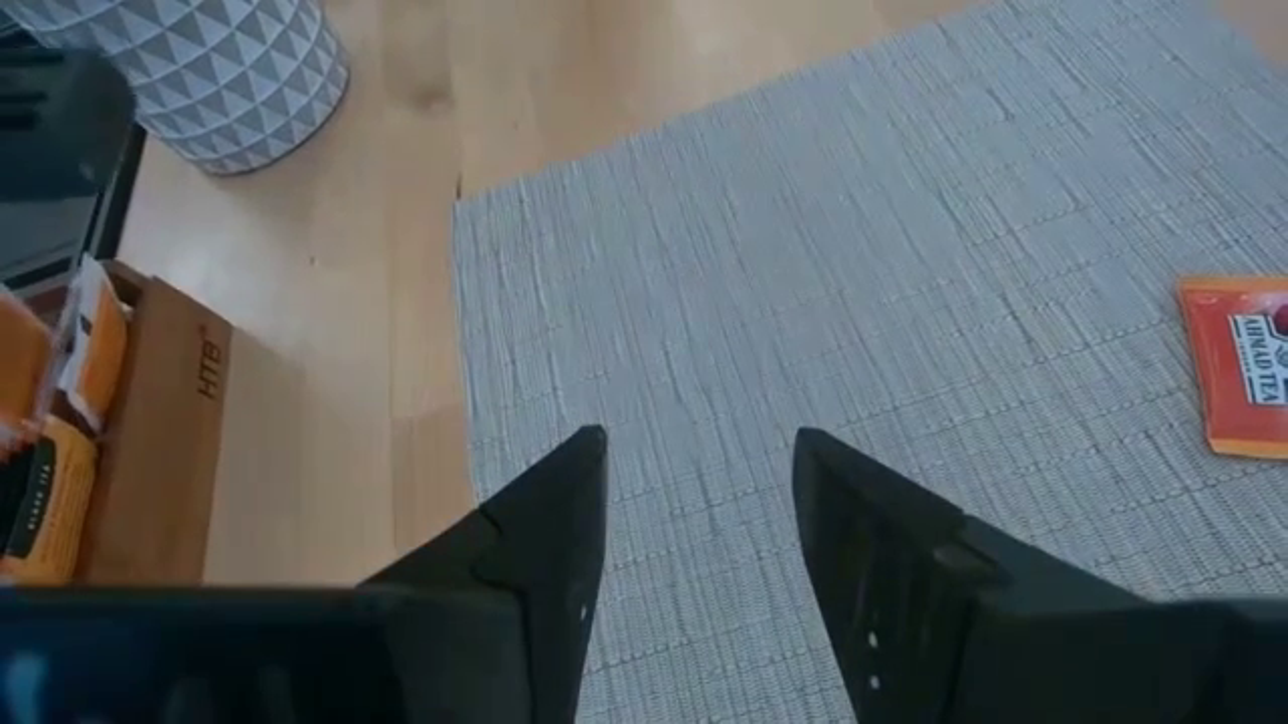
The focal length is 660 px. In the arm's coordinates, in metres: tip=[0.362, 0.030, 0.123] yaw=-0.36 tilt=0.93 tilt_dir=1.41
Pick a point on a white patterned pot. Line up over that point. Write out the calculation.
White patterned pot: pixel (234, 69)
Spot straight below the gripper: (780, 615)
Error right in the image ≈ -0.256 m
Error up in the image ≈ 0.281 m
Image right, in the arm's axes = (cos(yaw), sin(yaw)) = (cos(-0.36), sin(-0.36)) = (0.936, -0.352)
Image up, in the arm's axes = (-sin(yaw), cos(yaw)) = (0.352, 0.936)
Move = error right * image right + error up * image up = -0.256 * (0.936, -0.352) + 0.281 * (0.352, 0.936) = (-0.141, 0.353) m
Target = tip + move = (0.362, 0.030) + (-0.141, 0.353) = (0.221, 0.383) m
Distance to move = sqrt((-0.141)^2 + 0.353^2) = 0.380 m
Lined up before moving (within 0.02 m)? 0.380 >= 0.02, so no
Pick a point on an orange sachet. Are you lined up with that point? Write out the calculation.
Orange sachet: pixel (1236, 304)
Spot straight below the gripper: (780, 615)
Error right in the image ≈ 0.163 m
Error up in the image ≈ 0.090 m
Image right, in the arm's axes = (cos(yaw), sin(yaw)) = (cos(-0.36), sin(-0.36)) = (0.936, -0.352)
Image up, in the arm's axes = (-sin(yaw), cos(yaw)) = (0.352, 0.936)
Move = error right * image right + error up * image up = 0.163 * (0.936, -0.352) + 0.090 * (0.352, 0.936) = (0.184, 0.027) m
Target = tip + move = (0.362, 0.030) + (0.184, 0.027) = (0.546, 0.057) m
Distance to move = sqrt(0.184^2 + 0.027^2) = 0.186 m
Lined up (within 0.02 m)? 0.186 >= 0.02, so no
